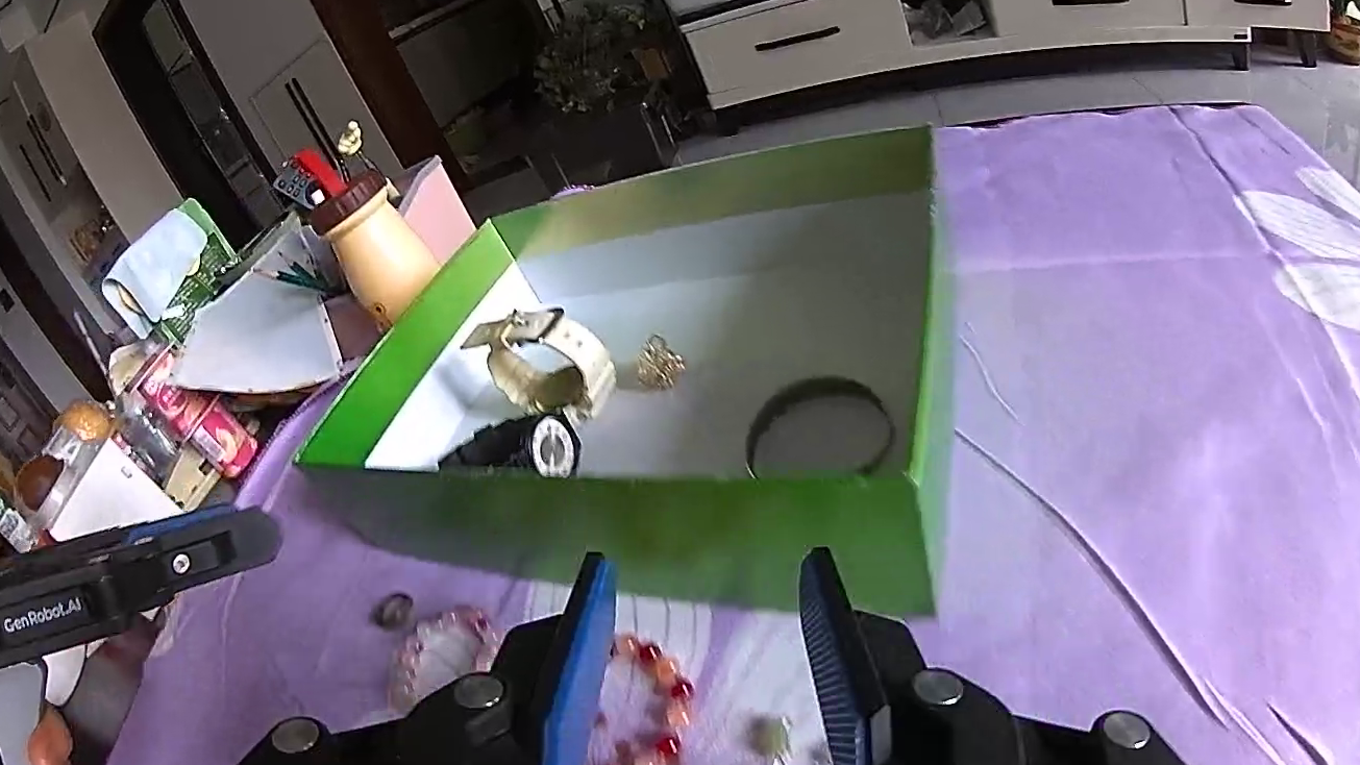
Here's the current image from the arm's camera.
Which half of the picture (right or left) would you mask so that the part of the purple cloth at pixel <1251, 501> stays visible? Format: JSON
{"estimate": "left"}
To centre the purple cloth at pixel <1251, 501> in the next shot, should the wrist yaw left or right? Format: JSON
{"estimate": "right"}
